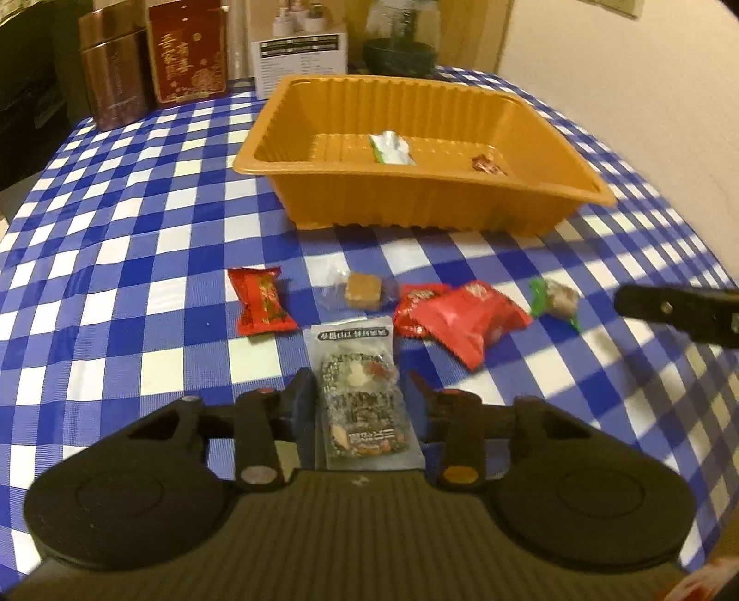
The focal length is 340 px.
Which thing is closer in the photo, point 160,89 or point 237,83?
point 160,89

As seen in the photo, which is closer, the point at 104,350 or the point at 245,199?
the point at 104,350

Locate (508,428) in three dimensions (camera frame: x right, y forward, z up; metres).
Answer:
(0.040, 0.081, -0.037)

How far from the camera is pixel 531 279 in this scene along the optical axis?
0.754ft

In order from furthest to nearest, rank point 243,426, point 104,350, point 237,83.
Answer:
point 237,83 > point 104,350 > point 243,426

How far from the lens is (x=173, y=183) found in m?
0.28

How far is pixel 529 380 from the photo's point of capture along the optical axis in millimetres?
178

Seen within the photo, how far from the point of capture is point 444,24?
516mm

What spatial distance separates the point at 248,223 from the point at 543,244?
0.24 meters

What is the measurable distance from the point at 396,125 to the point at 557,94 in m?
0.42

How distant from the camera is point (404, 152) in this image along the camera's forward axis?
280mm

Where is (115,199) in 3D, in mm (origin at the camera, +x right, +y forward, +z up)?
(-236, 262, 89)

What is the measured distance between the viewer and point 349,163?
0.19 meters

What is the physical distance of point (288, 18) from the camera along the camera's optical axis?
342mm

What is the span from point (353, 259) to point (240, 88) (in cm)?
42.2

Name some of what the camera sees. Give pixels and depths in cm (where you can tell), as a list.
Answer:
- tray (415, 203): 22.7 cm
- clear packet (363, 397)
- desk (115, 277): 20.5 cm

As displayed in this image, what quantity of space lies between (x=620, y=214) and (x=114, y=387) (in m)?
0.49

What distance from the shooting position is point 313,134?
34.6 cm
